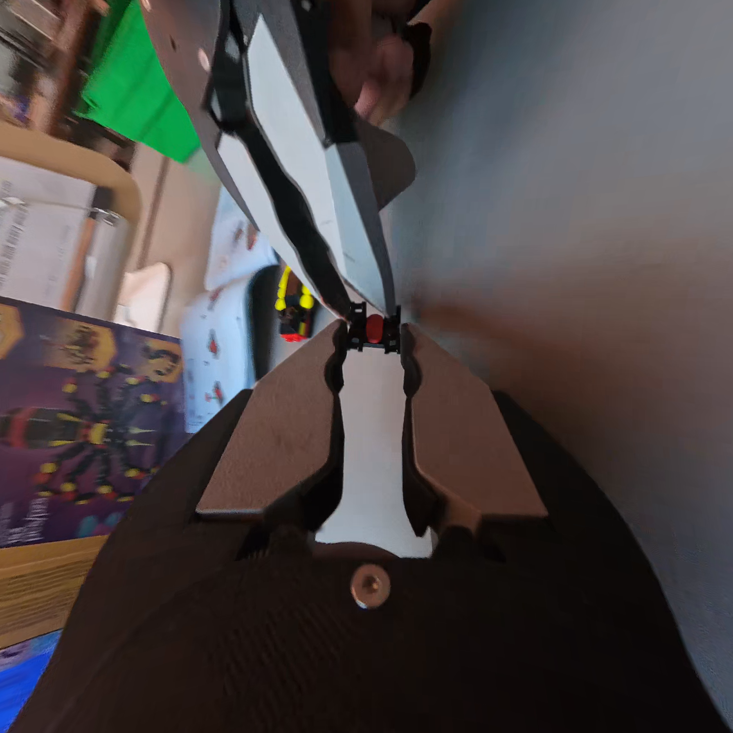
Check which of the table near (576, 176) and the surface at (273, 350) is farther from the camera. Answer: The surface at (273, 350)
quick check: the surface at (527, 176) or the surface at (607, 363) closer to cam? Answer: The surface at (607, 363)
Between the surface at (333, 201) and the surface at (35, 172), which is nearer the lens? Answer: The surface at (333, 201)
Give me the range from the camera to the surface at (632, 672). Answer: 4.2 cm
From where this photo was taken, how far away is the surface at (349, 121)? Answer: 10.8 cm
